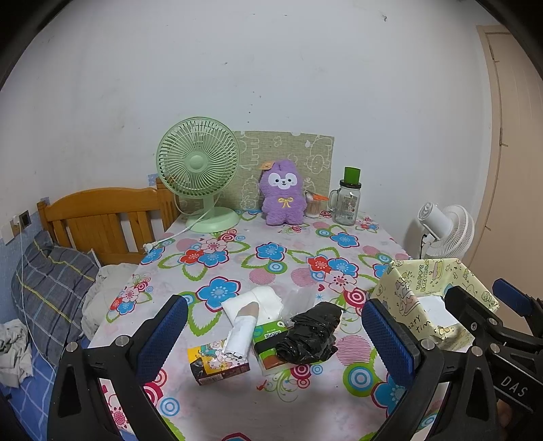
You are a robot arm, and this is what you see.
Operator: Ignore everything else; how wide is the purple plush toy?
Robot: ~123mm
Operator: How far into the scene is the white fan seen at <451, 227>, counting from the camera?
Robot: ~647mm
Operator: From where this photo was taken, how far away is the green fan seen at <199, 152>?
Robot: ~450mm
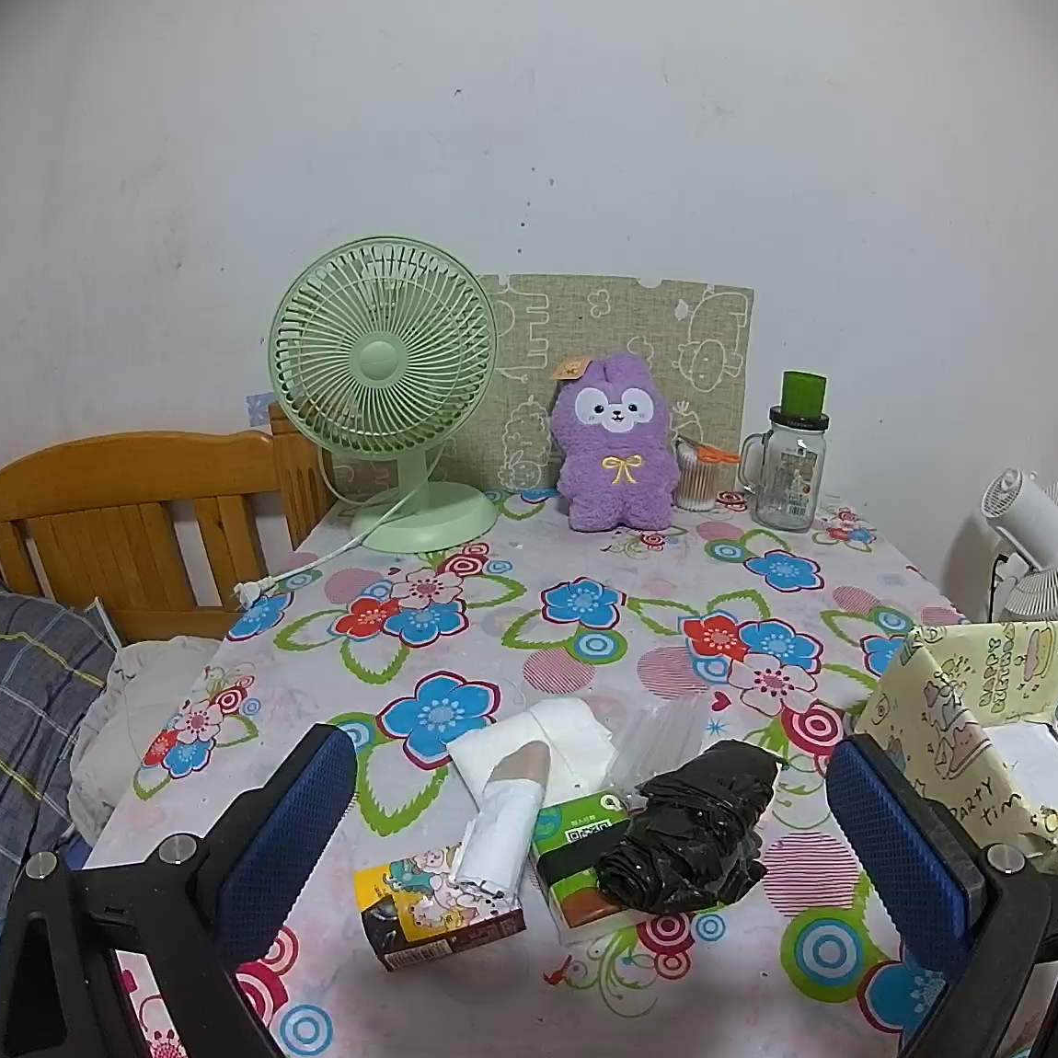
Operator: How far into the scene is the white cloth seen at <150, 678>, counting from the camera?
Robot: ~493mm
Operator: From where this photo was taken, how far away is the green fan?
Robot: ~446mm
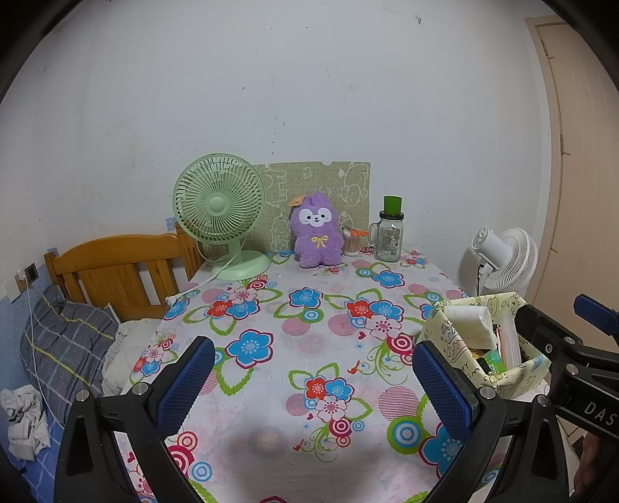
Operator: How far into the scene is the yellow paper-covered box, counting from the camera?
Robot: ~322mm
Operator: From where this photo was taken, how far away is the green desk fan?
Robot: ~473mm
